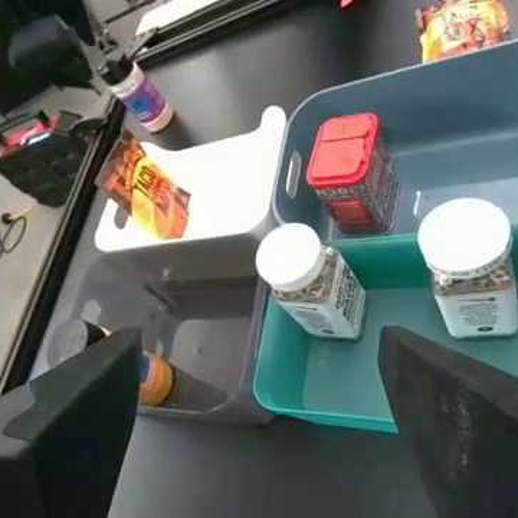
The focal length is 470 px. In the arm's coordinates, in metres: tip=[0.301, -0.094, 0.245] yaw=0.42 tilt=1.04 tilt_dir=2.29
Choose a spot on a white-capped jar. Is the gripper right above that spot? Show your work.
White-capped jar: pixel (464, 235)
Where the gripper would land: (421, 501)
Gap right in the image ≈ 0.065 m
Gap up in the image ≈ 0.109 m
Image right, in the arm's axes = (cos(yaw), sin(yaw)) = (cos(0.42), sin(0.42)) = (0.913, 0.408)
Image up, in the arm's axes = (-sin(yaw), cos(yaw)) = (-0.408, 0.913)
Move = gap right × image right + gap up × image up = 0.065 × (0.913, 0.408) + 0.109 × (-0.408, 0.913) = (0.015, 0.126) m
Goal = tip + move = (0.301, -0.094) + (0.015, 0.126) = (0.316, 0.032) m
Distance to move = √(0.015² + 0.126²) = 0.127 m
Lined up (within 0.02 m)? 0.127 ≥ 0.02, so no
